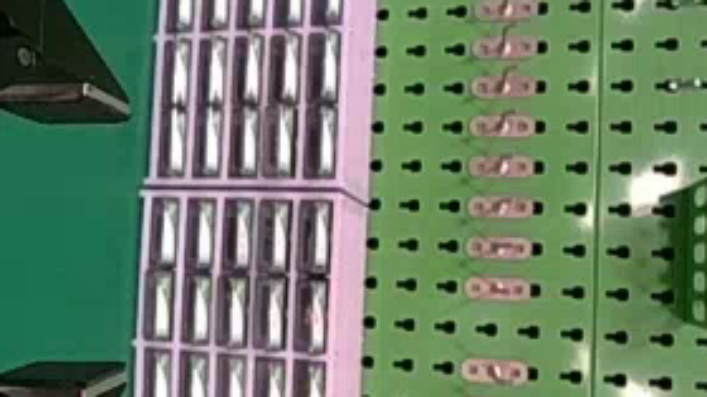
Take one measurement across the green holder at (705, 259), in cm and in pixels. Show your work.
Physical size: about 15.4 cm
Opposite edges: (688, 185), (688, 322)
Apparent size = 322 - 185 = 137 px
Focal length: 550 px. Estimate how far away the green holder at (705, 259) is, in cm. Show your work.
Depth = focal length * physical size / apparent size = 550 * 15.4 / 137 = 61.8 cm
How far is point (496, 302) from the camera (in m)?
0.670
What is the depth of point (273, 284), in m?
0.548
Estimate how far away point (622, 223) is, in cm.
64.6
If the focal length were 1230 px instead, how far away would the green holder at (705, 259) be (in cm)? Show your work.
Depth = focal length * physical size / apparent size = 1230 * 15.4 / 137 = 138.3 cm
